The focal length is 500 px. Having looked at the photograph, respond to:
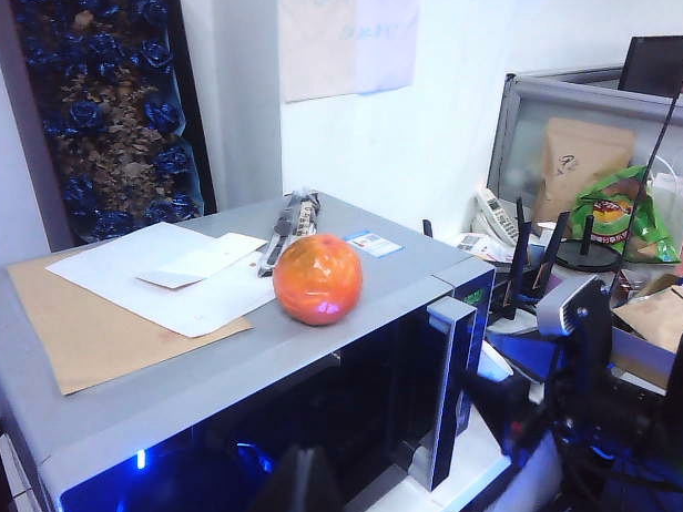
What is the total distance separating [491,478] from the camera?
2.032ft

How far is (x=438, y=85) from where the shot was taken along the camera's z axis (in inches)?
38.46

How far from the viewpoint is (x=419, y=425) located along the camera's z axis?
0.564 metres

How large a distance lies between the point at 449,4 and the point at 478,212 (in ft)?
1.560

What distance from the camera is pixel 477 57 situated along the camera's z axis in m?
1.018

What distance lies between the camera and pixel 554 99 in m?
1.211

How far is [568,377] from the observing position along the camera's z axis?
38.8 centimetres

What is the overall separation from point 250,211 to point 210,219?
0.055 meters

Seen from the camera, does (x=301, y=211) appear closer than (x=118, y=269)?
No

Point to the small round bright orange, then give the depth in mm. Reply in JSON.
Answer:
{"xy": [317, 279], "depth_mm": 405}

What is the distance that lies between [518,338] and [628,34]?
5.536 feet

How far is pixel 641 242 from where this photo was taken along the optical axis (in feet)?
3.198

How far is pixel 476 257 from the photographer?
0.575 m

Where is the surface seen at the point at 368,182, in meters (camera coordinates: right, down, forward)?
(0.052, -0.140, 0.952)

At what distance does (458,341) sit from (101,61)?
1.957 ft

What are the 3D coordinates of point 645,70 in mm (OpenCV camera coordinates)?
(846, -517, 1380)

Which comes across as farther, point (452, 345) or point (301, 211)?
point (301, 211)

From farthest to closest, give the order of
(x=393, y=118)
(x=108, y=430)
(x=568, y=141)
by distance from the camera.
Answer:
(x=568, y=141) > (x=393, y=118) > (x=108, y=430)
